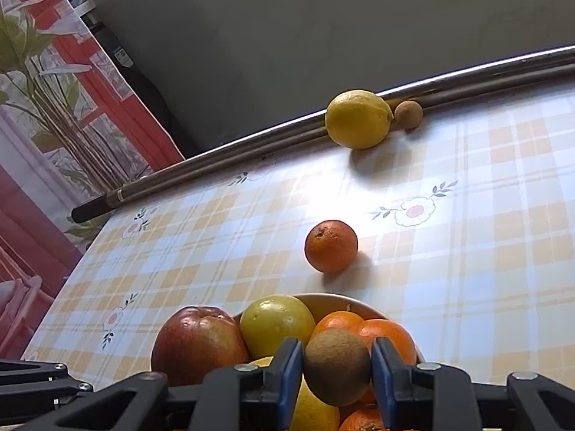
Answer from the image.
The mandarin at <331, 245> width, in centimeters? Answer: 4 centimeters.
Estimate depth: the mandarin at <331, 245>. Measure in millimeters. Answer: 297 millimeters.
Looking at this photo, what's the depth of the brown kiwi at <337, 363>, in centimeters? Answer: 12 centimeters.
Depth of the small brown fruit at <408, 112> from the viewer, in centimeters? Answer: 39 centimeters.
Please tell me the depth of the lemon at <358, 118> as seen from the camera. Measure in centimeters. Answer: 39 centimeters.
